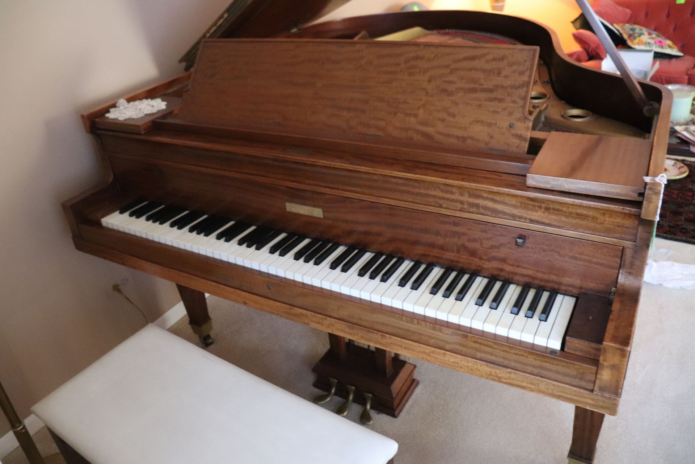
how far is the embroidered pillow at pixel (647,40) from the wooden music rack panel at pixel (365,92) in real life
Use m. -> I get 3.02 m.
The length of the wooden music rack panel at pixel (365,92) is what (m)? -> Best guess, 0.77 m.
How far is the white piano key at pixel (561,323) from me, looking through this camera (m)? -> 1.38 m from the camera.
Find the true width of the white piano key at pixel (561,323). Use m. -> Best guess: 0.02 m.
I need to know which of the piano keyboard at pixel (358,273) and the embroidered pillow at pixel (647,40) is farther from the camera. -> The embroidered pillow is further away.
